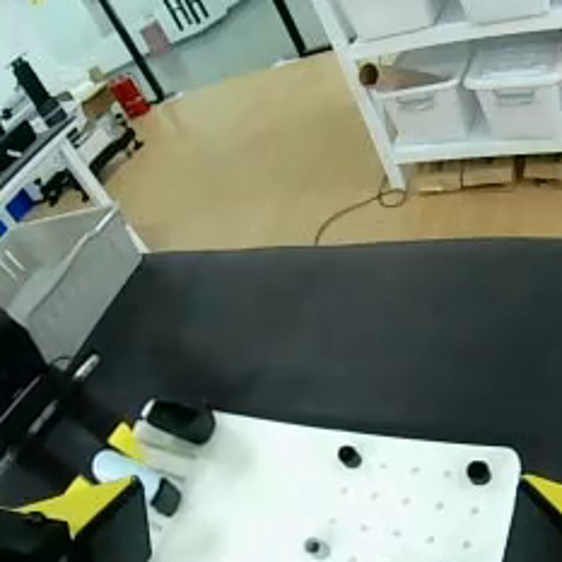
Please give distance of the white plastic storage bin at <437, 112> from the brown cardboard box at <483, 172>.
roughly 10.5 inches
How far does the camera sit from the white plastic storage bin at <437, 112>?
roughly 61.4 inches
